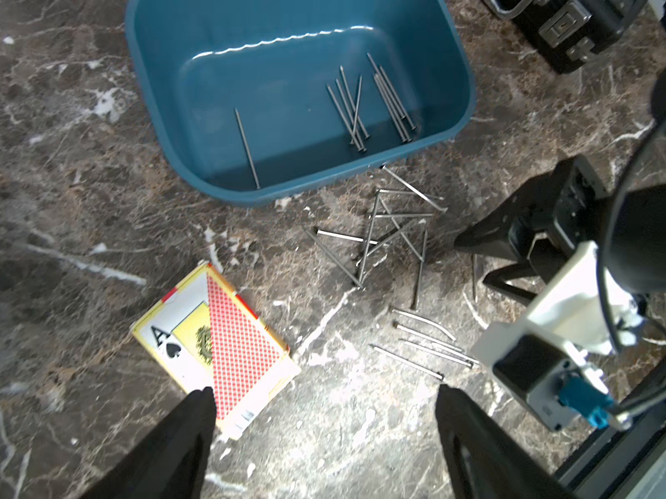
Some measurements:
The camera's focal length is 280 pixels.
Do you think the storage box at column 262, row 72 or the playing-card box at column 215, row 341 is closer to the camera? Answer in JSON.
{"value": "playing-card box"}
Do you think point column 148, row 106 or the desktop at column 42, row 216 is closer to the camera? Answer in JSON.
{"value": "point column 148, row 106"}
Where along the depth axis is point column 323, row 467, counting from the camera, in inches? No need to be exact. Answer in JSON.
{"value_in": 9}
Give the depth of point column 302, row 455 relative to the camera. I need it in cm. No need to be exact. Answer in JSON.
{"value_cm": 23}
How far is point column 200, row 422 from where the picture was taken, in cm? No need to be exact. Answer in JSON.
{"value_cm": 8}
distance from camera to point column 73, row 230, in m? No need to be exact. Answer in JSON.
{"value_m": 0.21}
